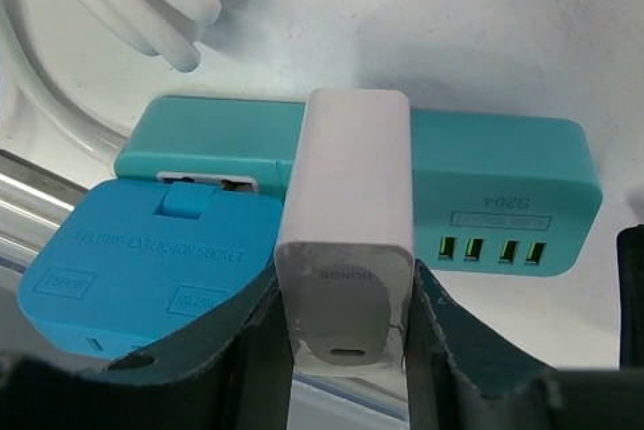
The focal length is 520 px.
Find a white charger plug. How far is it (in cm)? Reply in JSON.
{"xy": [344, 251], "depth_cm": 10.8}
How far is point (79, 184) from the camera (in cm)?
22.6
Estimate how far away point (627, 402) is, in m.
0.03
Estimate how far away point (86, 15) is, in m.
0.17
